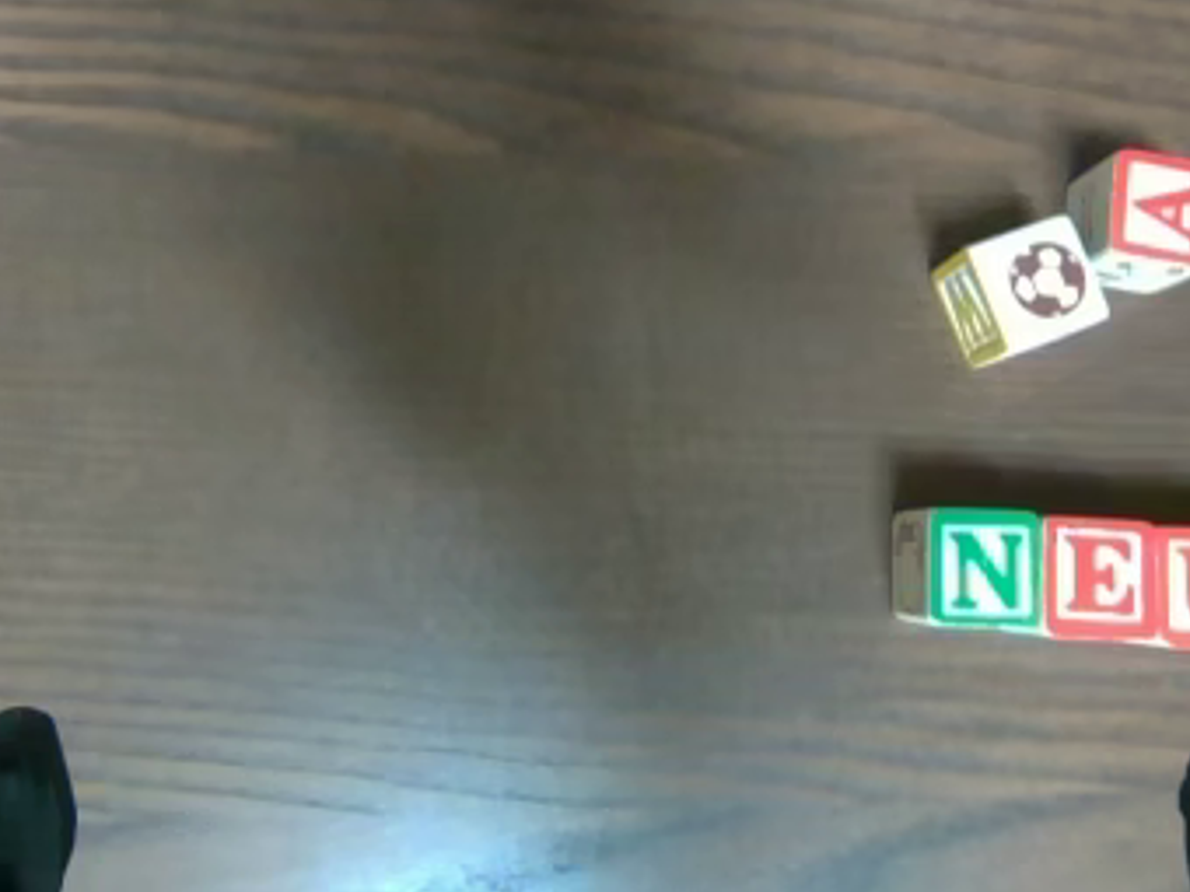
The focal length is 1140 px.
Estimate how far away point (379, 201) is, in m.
0.321
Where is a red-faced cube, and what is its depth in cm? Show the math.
Location: (1149, 197)
Edge pixels: (1146, 152), (1146, 292)
Size in pixels = 292 - 152 = 140 px
Real size ~ 3.8 cm
Depth = focal length * real size / size in pixels = 1140 * 3.8 / 140 = 30.9 cm
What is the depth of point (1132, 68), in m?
0.345
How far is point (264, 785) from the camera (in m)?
0.293
